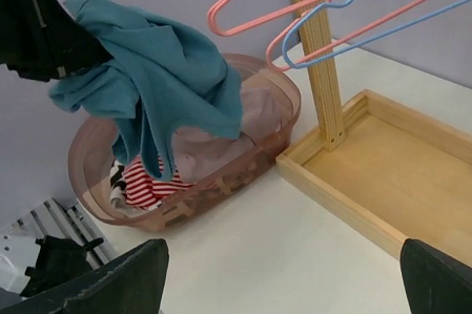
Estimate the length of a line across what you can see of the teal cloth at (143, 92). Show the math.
True size ≈ 20.2 cm
Opposite edges: (120, 161), (169, 20)
Apparent size = √((169 - 120)² + (161 - 20)²) = 149 px
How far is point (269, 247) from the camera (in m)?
0.669
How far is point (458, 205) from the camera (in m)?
0.643
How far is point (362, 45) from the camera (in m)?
0.977
